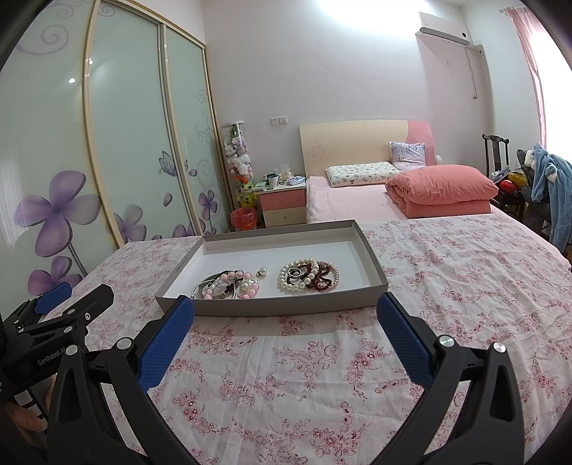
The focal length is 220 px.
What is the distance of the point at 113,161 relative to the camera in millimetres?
866

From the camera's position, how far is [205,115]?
192.0cm

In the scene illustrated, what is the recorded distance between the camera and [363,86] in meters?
1.83

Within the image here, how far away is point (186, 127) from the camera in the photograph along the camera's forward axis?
1581 mm

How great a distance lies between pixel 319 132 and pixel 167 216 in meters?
1.62

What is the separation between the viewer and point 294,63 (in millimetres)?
1809

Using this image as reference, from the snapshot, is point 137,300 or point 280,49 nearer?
point 137,300

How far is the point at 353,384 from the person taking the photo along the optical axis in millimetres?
165

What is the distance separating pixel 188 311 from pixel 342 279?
256 millimetres

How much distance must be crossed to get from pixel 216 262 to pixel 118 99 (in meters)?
1.24

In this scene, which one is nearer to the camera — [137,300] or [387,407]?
[387,407]

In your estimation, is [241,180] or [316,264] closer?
[316,264]

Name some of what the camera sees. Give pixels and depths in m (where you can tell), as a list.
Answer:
- ring [289, 272]
- loose pearl [263, 272]: 0.352 m

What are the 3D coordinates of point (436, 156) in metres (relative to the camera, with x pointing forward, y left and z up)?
(1.941, -1.685, 0.841)

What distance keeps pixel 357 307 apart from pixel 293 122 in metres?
2.20

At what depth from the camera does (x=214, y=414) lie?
0.15 m

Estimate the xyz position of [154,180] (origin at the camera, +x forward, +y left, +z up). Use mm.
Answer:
(1236, 858, 341)

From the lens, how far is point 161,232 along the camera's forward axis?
129.0 cm
